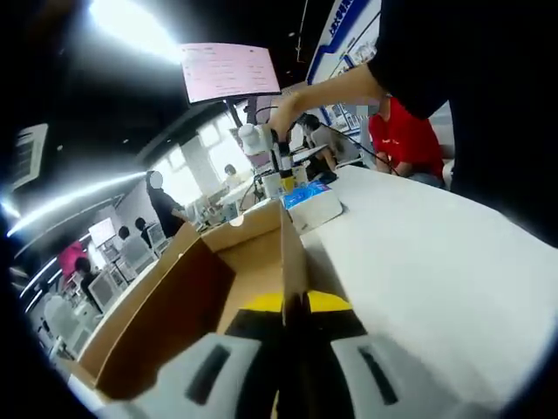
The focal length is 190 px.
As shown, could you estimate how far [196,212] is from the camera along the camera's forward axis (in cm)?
334.9

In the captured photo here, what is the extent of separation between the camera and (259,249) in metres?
0.27

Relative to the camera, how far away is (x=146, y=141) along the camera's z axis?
2.48 metres

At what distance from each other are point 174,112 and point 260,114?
221.2 cm

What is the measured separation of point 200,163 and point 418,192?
13.467ft

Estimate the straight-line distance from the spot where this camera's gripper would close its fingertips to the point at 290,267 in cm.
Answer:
1.5

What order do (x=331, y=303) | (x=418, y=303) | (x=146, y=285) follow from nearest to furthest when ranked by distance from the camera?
(x=331, y=303), (x=418, y=303), (x=146, y=285)

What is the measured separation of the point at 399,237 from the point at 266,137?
0.33m

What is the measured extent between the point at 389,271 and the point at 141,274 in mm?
1027

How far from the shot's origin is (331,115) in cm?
332.8

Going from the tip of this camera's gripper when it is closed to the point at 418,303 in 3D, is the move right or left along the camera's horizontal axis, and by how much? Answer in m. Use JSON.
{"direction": "right", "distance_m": 0.110}

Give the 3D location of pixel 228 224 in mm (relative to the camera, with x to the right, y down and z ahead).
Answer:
(-93, 20, 264)

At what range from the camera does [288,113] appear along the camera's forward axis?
1.210 feet

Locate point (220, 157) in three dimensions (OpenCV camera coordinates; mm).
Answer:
(-1520, -1158, 3625)

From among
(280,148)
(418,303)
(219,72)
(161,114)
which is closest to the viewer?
(418,303)

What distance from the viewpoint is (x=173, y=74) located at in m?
1.62

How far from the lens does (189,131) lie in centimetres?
332.5

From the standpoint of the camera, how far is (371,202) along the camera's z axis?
315 mm

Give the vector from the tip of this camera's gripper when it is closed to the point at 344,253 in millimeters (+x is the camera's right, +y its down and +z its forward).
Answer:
(73, 4, 103)

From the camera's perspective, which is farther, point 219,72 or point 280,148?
point 219,72

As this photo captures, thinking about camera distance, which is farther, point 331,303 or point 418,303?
point 418,303

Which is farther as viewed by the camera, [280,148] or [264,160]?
[264,160]

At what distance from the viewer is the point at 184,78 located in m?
0.49

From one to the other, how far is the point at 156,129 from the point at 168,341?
3.66 m

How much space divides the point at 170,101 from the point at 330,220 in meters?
3.23

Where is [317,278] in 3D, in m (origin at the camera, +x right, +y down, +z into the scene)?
(0.032, 0.080, 0.208)

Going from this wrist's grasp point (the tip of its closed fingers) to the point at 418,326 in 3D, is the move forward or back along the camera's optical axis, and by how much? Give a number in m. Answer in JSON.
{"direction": "back", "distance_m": 0.030}
